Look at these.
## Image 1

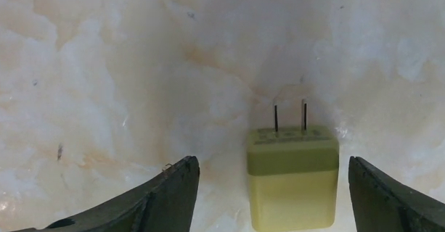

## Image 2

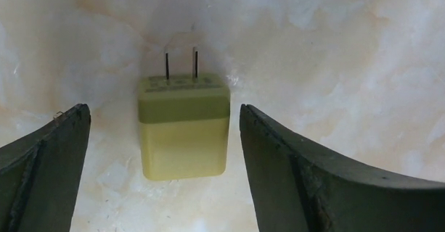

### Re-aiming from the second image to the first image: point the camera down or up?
up

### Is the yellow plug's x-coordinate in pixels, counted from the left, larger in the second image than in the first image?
no

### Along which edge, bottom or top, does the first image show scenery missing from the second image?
top

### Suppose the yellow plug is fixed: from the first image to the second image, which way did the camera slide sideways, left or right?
right

